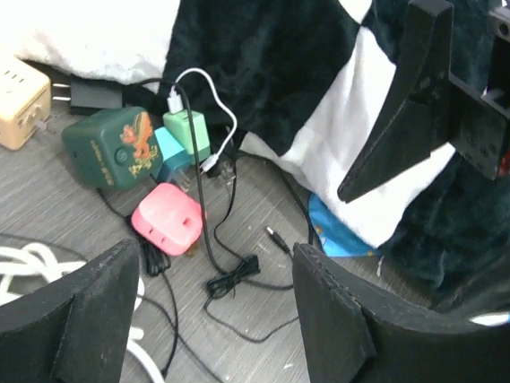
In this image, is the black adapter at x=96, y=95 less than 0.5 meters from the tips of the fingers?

yep

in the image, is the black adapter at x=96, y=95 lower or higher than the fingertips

higher

